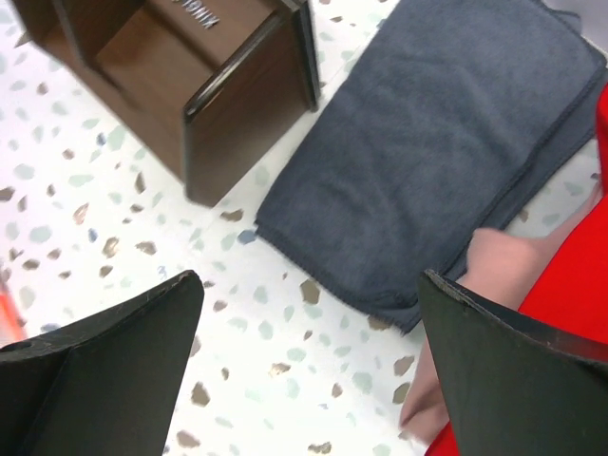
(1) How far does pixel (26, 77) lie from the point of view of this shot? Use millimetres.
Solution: about 336 millimetres
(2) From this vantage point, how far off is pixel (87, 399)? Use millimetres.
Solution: about 75 millimetres
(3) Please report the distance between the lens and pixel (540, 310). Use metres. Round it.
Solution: about 0.17 metres
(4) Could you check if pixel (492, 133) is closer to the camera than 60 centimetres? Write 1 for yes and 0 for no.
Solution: 1
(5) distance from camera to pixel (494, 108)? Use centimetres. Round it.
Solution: about 31 centimetres
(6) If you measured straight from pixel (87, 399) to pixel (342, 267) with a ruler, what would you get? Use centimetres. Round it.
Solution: about 24 centimetres
